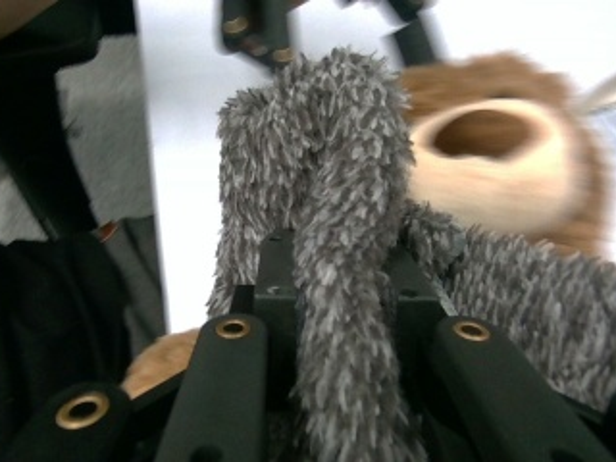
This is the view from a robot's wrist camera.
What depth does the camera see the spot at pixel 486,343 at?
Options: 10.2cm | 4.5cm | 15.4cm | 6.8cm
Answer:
6.8cm
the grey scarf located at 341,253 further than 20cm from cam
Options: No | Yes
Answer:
No
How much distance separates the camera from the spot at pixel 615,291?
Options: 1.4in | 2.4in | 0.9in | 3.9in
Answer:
3.9in
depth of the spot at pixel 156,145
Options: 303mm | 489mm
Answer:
303mm
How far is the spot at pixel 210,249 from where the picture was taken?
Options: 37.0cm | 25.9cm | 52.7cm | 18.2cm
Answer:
25.9cm
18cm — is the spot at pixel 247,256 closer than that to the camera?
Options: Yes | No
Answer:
Yes
